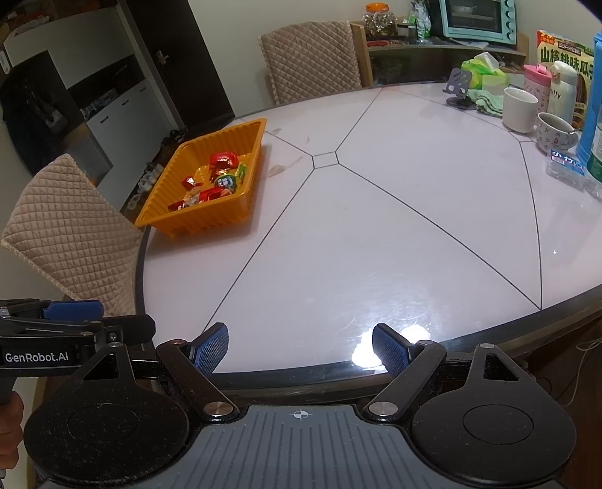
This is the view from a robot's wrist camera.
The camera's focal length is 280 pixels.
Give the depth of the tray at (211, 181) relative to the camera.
21.2 inches.
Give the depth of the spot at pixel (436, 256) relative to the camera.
12.5 inches.
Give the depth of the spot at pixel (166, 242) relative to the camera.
18.5 inches.
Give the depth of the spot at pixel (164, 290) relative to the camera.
15.7 inches.
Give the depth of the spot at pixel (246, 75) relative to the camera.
52.6 inches.
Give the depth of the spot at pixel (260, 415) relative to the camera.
2.2 inches.
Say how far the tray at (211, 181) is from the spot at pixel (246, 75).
47.5 inches.
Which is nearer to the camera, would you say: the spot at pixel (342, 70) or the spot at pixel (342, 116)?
The spot at pixel (342, 116).
